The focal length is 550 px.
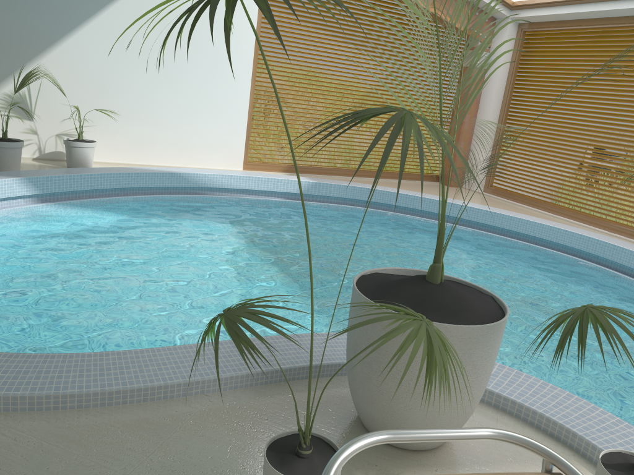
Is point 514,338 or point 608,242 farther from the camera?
point 608,242

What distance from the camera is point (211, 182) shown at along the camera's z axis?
7.93 meters

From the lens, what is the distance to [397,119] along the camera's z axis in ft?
3.97

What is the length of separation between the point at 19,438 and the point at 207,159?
6.83 metres

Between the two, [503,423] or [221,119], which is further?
[221,119]

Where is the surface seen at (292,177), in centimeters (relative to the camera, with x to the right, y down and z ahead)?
(-38, -94, 853)

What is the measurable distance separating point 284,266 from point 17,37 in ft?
16.0

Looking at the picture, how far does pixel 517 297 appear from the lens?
5350mm

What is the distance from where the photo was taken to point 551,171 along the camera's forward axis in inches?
573

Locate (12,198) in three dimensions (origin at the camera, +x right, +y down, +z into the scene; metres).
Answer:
(-3.38, -0.44, 6.09)

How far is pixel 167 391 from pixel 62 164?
19.6ft

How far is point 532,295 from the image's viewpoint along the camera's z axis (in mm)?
5447

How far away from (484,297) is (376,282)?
1.53 ft

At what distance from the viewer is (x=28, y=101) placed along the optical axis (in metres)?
7.34

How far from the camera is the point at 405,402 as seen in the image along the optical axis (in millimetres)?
2156

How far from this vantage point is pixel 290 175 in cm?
920

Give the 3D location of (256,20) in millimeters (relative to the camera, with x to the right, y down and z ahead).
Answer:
(-912, -3288, 8295)

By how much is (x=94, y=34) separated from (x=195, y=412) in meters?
6.64

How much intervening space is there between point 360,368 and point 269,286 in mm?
2546

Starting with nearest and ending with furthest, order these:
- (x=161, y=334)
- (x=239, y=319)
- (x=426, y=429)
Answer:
1. (x=426, y=429)
2. (x=239, y=319)
3. (x=161, y=334)

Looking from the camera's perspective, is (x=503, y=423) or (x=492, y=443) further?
(x=503, y=423)

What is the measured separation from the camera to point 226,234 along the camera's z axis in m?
6.16

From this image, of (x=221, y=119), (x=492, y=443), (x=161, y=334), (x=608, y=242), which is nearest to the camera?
(x=492, y=443)
